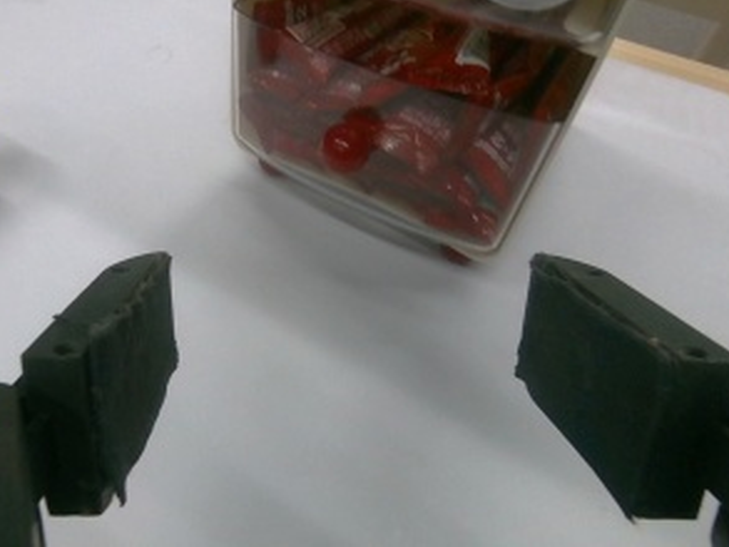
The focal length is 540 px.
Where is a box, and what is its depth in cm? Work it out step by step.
Position in the image: (409, 80)
Opposite edges: (235, 104), (578, 104)
Size in the image = 578 - 235 = 343 px
Actual size: about 12.6 cm
Depth = focal length * actual size / size in the image = 540 * 12.6 / 343 = 19.8 cm
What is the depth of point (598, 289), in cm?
8.4
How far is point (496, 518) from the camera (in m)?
0.162
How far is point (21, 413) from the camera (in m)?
0.065
